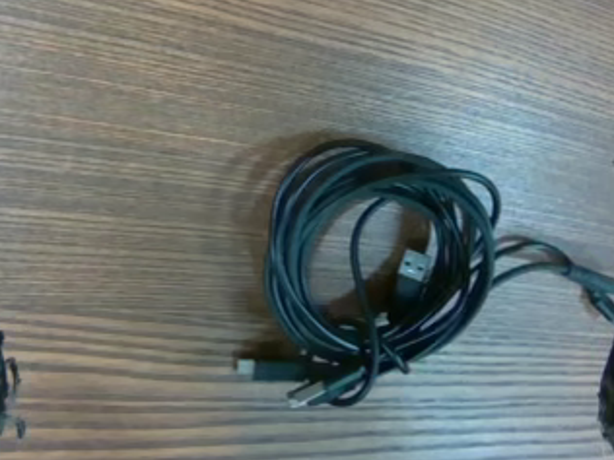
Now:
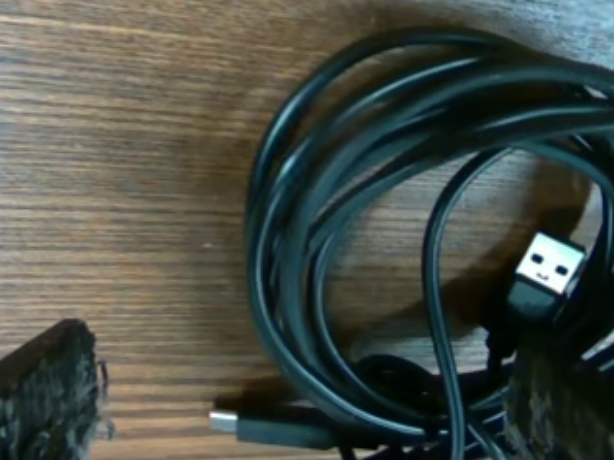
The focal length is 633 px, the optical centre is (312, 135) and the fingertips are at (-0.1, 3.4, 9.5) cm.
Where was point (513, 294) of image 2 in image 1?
[398, 285]
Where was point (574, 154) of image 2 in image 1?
[415, 200]
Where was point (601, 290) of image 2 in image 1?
[440, 276]
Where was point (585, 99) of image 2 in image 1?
[417, 170]
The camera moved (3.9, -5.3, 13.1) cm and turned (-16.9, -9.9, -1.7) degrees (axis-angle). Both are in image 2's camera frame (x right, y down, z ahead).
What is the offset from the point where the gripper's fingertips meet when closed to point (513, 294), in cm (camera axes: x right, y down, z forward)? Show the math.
Same point in image 1: (398, 285)
Lens distortion: small
With the camera's turn undone = (398, 285) rotated by (16.9, 9.9, 1.7) degrees = (508, 101)
Disparity in y = 101 - 294 = -193 px
Pixels from centre = 101 - 135 = -34 px
Depth = (focal length * move down - pixels from centre * move ahead) / disparity = (633 * (-5.3) - (-34) * 13.1) / (-193) = (-3354.9 - (-445.4)) / (-193) = -2909.5 / (-193) = 15.1 cm
Right of the camera = (x - centre x) * depth / focal length = (513 - 312) * 15.1 / 633 = 4.8 cm
Down from the camera = (y - centre y) * depth / focal length = (294 - 135) * 15.1 / 633 = 3.8 cm
Offset = (right, down, depth) - fingertips = (4.8, 3.8, 15.1) - (-0.1, 3.4, 9.5) = (4.9, 0.4, 5.6) cm
Between the fingers? no
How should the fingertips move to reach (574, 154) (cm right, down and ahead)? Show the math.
Same point in image 1: (415, 200)
Lens distortion: small
With the camera's turn undone = (415, 200) rotated by (16.9, 9.9, 1.7) degrees = (535, 15)
Disparity in y = 15 - 154 = -139 px
Pixels from centre = 15 - 135 = -120 px
Depth = (focal length * move down - pixels from centre * move ahead) / disparity = (633 * (-5.3) - (-120) * 13.1) / (-139) = (-3354.9 - (-1572)) / (-139) = -1782.9 / (-139) = 12.8 cm
Right of the camera = (x - centre x) * depth / focal length = (574 - 312) * 12.8 / 633 = 5.3 cm
Down from the camera = (y - centre y) * depth / focal length = (154 - 135) * 12.8 / 633 = 0.4 cm
Offset = (right, down, depth) - fingertips = (5.3, 0.4, 12.8) - (-0.1, 3.4, 9.5) = (5.4, -3.0, 3.3) cm
Between the fingers? no
